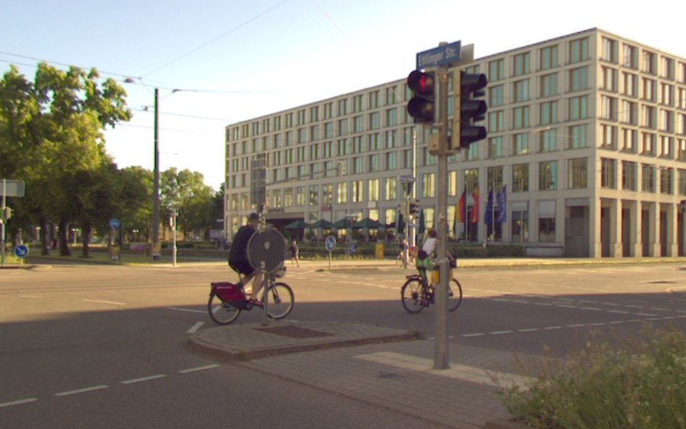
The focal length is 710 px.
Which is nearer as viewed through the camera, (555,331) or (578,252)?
(555,331)

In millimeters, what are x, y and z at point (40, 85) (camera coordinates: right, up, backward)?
(-25281, 10519, -61451)

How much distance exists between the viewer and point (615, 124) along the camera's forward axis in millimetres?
73154

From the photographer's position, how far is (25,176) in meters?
60.3

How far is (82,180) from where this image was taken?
5635 cm

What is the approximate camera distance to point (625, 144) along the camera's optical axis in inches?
2937

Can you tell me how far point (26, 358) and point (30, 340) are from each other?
1.70m

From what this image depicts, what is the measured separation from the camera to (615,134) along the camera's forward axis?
73124 millimetres

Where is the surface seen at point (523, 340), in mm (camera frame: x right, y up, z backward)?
(2701, -1828, -10398)

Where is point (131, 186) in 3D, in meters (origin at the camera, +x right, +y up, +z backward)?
(-17.81, 2.30, -61.38)

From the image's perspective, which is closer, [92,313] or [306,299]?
[92,313]

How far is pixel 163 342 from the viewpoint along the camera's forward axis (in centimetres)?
1011

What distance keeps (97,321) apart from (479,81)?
335 inches

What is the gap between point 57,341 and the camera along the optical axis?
33.8 feet

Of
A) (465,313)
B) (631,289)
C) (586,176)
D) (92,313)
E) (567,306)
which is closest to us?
(92,313)

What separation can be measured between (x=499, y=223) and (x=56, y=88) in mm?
43367

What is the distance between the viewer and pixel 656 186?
7752cm

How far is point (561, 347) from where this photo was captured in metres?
9.55

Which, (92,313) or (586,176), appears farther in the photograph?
(586,176)

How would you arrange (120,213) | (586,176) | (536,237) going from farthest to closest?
(536,237), (586,176), (120,213)

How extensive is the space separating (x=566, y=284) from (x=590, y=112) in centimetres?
4901

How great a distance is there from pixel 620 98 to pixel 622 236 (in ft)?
46.5

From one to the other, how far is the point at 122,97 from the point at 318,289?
48446mm
